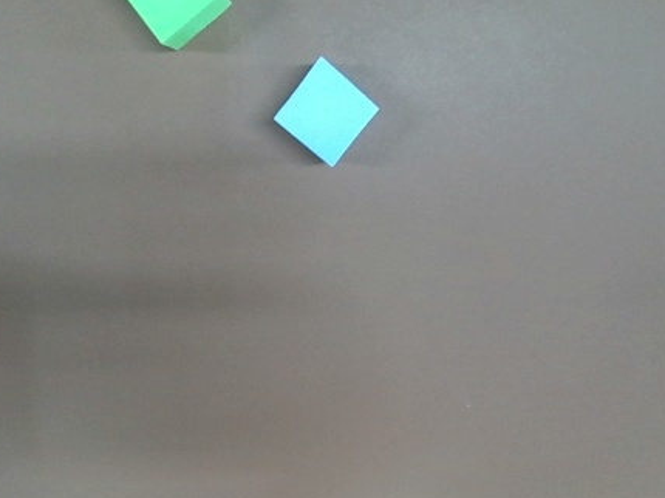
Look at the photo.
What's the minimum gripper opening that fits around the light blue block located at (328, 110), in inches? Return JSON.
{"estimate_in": 2.3}
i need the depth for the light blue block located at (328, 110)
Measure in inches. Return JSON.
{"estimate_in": 18.4}
